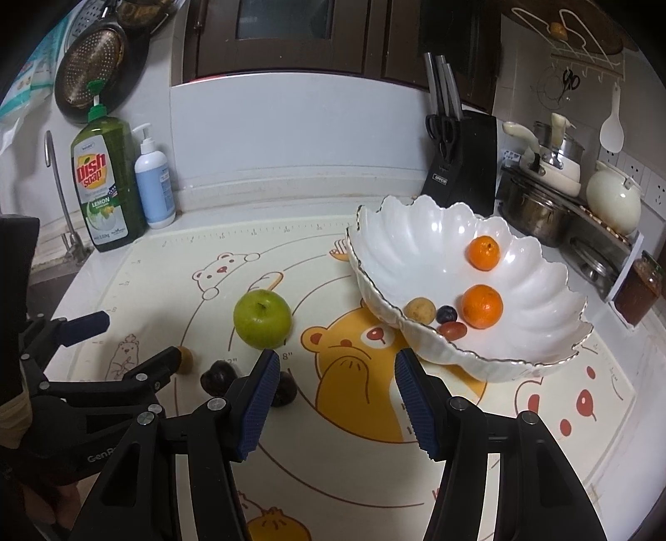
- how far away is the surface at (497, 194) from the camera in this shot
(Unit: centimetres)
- 54.3 cm
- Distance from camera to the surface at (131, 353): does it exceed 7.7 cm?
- yes
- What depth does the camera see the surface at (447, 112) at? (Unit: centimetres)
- 35.7 cm
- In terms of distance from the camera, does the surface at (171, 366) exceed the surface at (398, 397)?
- no
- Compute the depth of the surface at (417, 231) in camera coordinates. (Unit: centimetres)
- 33.5 cm
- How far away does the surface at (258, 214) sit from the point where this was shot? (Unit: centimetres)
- 41.4 cm
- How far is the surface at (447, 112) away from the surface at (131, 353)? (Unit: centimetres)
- 58.0 cm
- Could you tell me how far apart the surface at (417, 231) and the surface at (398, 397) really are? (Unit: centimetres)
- 23.1 cm
